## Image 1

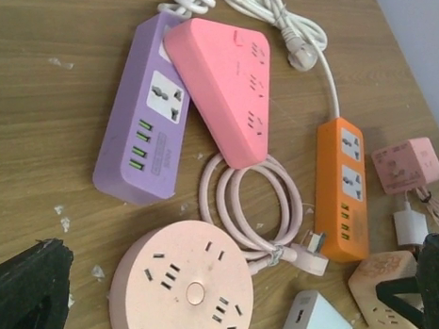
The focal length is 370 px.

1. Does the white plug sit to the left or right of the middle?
right
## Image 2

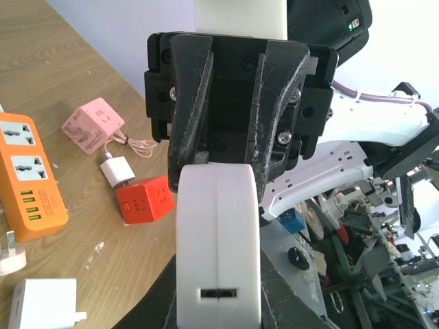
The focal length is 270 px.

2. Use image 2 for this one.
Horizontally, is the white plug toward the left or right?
left
